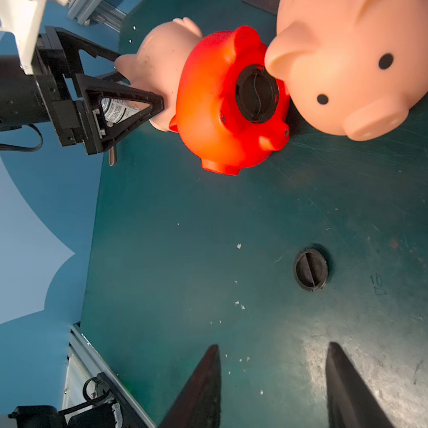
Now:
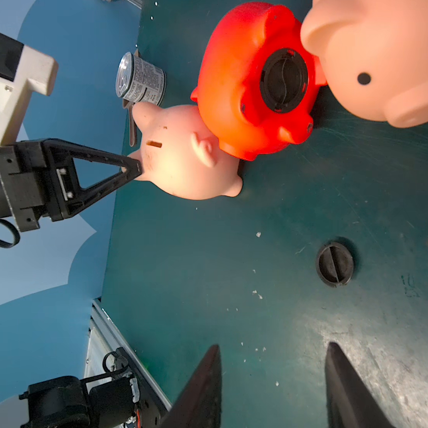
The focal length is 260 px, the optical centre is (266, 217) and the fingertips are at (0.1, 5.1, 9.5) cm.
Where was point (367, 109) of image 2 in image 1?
[329, 125]
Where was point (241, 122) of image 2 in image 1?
[222, 133]
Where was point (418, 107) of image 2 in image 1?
[371, 122]
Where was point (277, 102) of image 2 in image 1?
[253, 113]
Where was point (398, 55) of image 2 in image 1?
[348, 79]
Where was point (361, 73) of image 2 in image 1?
[319, 94]
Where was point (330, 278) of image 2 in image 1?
[307, 283]
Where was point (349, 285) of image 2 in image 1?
[325, 288]
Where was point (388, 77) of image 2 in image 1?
[342, 98]
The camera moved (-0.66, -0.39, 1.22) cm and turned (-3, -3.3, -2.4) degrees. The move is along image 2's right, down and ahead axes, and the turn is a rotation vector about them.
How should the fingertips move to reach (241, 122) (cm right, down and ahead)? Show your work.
Same point in image 1: (222, 133)
Lens distortion: small
Without the rotation = (222, 133) rotated by (3, 3.3, 2.4) degrees = (240, 117)
Shift in y = 117 - 122 = -5 px, too small to triangulate
Depth by eye ~ 21.7 cm
Right of the camera ~ -2.1 cm
Down from the camera ~ -7.4 cm
From the fingertips = (right, down, depth) - fingertips = (-2.1, -7.4, 21.7) - (0.1, 5.1, 9.5) = (-2.2, -12.5, 12.2) cm
Between the fingers? no
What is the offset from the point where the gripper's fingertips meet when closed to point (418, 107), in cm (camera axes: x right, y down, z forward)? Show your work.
Same point in image 1: (371, 122)
Lens distortion: small
Without the rotation = (371, 122) rotated by (3, 3.3, 2.4) degrees = (396, 109)
Shift in x = 396 - 418 = -22 px
Pixels from centre = 396 - 266 = 130 px
Depth = (focal length * move right - pixels from centre * move ahead) / shift = (260 * (-0.66) - 130 * 1.22) / (-22) = (-171.6 - 158.6) / (-22) = -330.2 / (-22) = 15.0 cm
Right of the camera ~ 8.8 cm
Down from the camera ~ -5.9 cm
From the fingertips = (right, down, depth) - fingertips = (8.8, -5.9, 15.0) - (0.1, 5.1, 9.5) = (8.7, -11.0, 5.5) cm
Between the fingers? no
